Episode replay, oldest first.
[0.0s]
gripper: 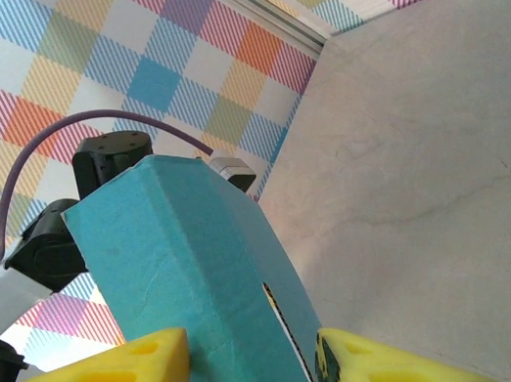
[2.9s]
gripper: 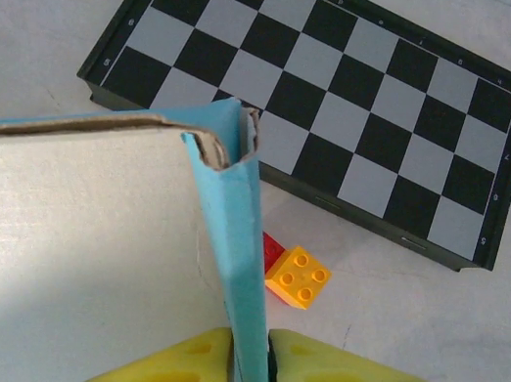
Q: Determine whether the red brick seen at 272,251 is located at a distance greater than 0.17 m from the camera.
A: yes
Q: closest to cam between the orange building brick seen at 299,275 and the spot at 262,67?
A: the orange building brick seen at 299,275
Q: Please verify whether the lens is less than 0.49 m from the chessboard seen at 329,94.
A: yes
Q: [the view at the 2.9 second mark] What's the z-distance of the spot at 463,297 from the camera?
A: about 0.341 m
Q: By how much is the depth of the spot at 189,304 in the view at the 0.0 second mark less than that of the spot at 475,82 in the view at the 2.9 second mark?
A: 0.250 m
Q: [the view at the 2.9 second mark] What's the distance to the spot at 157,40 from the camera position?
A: about 0.305 m
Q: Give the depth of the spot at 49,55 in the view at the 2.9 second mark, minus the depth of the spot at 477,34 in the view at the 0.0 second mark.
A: -0.146 m
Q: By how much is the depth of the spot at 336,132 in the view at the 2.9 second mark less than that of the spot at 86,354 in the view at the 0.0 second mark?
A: 0.499 m
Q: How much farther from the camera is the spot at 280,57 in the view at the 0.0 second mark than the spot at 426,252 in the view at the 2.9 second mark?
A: 0.552 m
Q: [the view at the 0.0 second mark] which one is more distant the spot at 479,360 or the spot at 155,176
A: the spot at 479,360
